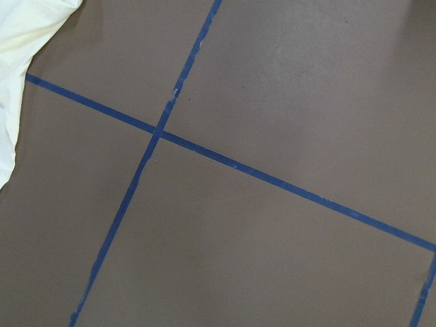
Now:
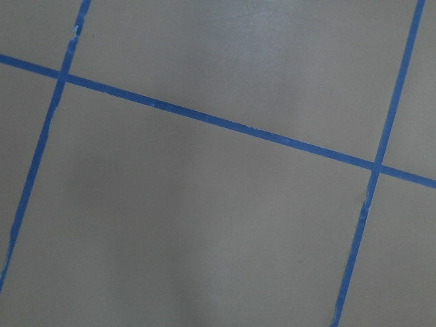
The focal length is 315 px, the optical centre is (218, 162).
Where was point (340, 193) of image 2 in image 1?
[402, 271]
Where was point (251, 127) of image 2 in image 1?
[324, 198]
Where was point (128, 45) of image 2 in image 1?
[219, 110]
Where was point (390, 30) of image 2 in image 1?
out of view
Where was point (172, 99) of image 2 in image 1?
[253, 164]
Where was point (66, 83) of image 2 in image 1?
[160, 138]
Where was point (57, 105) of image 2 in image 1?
[150, 157]
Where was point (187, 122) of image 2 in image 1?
[265, 186]
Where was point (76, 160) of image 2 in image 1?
[160, 209]
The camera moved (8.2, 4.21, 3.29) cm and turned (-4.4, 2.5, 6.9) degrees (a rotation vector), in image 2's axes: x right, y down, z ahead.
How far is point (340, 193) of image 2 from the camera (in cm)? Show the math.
Match in image 1: (402, 271)
Lens distortion: small
Corrected for the turn = (402, 271) rotated by (4.4, -2.5, -6.9) degrees = (390, 221)
Shift in x = 390 - 340 = 50 px
Pixels from centre = 390 - 218 = 172 px
Depth = (focal length · move right - pixels from centre · move ahead) / shift = (315 · 8.2 - 172 · 3.29) / 50 = (2583 - 565.88) / 50 = 2017.12 / 50 = 40.3 cm
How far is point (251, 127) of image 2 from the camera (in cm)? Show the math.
Match in image 1: (324, 198)
Lens distortion: small
Corrected for the turn = (324, 198) rotated by (4.4, -2.5, -6.9) degrees = (311, 161)
Shift in x = 311 - 251 = 60 px
Pixels from centre = 311 - 218 = 93 px
Depth = (focal length · move right - pixels from centre · move ahead) / shift = (315 · 8.2 - 93 · 3.29) / 60 = (2583 - 305.97) / 60 = 2277.03 / 60 = 38.0 cm
